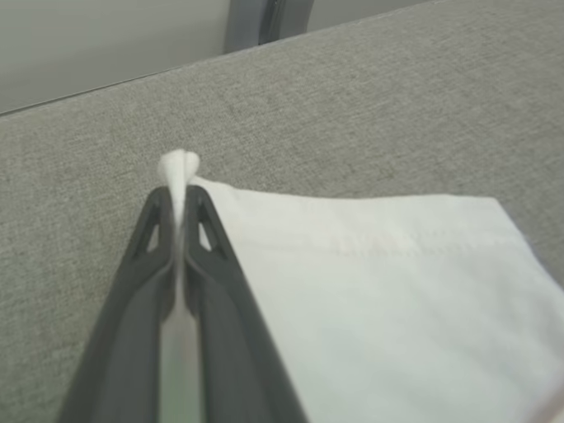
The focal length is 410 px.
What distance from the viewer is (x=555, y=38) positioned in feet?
0.677

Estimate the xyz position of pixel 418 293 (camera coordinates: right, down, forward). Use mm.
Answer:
(39, 23, 131)

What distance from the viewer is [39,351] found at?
99 millimetres

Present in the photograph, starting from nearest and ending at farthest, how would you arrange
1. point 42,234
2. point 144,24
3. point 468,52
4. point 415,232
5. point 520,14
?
1. point 42,234
2. point 415,232
3. point 468,52
4. point 520,14
5. point 144,24

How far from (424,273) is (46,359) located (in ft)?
0.362

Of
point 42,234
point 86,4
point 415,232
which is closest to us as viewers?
point 42,234

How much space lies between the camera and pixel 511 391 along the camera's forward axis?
12.2 cm

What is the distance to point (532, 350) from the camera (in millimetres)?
127

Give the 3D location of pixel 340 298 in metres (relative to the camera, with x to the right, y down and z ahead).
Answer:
(0.016, 0.025, 0.126)

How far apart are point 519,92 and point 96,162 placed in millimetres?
168

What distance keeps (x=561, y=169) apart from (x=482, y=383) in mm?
84

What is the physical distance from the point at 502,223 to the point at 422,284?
0.035 meters

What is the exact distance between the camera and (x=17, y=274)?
0.351 feet

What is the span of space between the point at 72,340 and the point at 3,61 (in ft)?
1.304

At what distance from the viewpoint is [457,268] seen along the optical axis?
136mm

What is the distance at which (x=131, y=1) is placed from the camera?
0.368 meters

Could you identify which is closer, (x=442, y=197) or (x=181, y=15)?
(x=442, y=197)

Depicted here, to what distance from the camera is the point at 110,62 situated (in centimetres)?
42.3

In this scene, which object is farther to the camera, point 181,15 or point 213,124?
point 181,15

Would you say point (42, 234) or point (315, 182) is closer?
point (42, 234)

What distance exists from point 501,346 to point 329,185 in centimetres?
6.4

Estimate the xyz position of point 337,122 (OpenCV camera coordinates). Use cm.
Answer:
(2.0, -3.3, 15.7)

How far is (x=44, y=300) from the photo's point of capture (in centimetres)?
10.5
